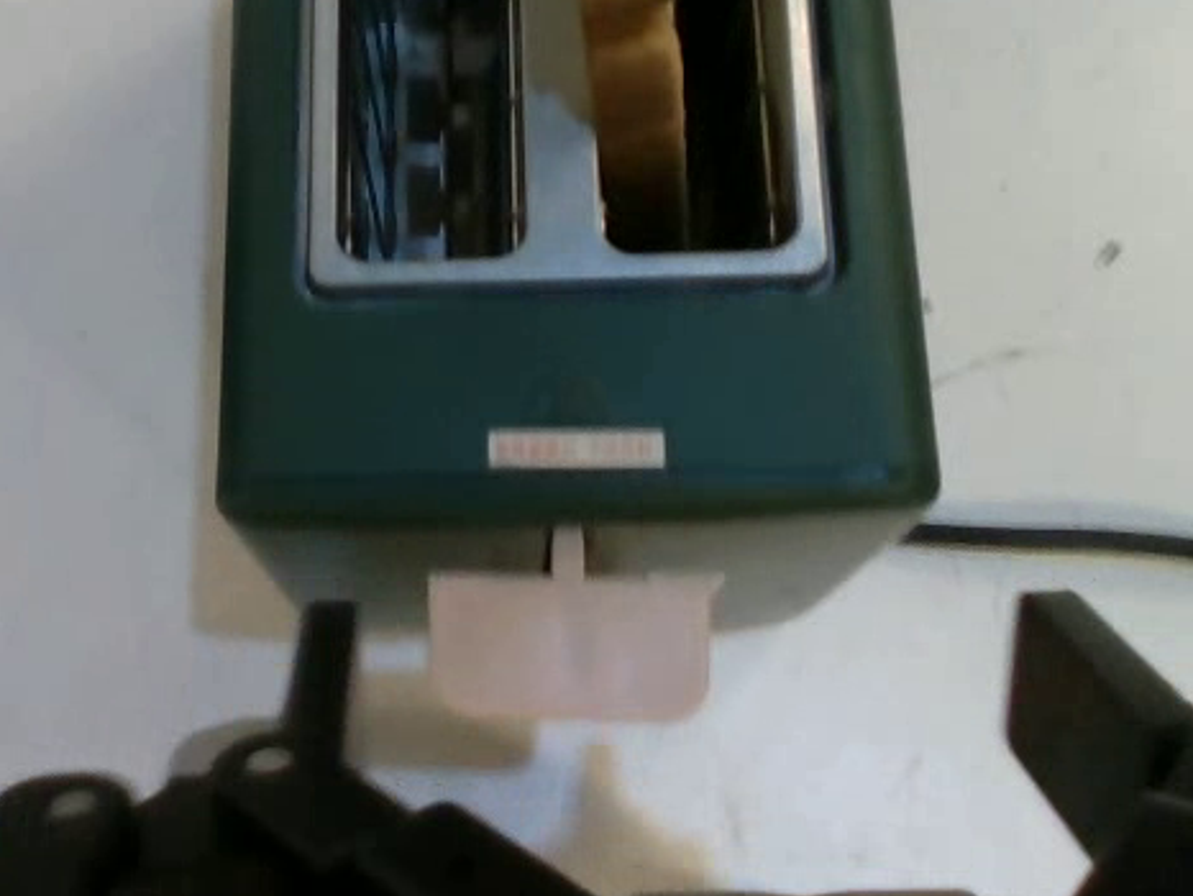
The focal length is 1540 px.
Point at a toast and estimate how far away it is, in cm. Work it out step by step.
Position in the image: (636, 6)
Edge pixels: (579, 8), (674, 3)
Apparent span = sqrt((674 - 579)**2 + (8 - 3)**2) = 95 px
Actual span ~ 1.6 cm
Distance = focal length * actual span / apparent span = 1540 * 1.6 / 95 = 25.9 cm
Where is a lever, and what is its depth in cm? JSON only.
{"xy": [569, 641], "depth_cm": 27.1}
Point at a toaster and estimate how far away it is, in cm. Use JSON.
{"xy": [577, 377], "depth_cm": 26.6}
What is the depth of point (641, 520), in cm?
26.6
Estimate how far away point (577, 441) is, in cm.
26.3
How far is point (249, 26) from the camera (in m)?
0.300
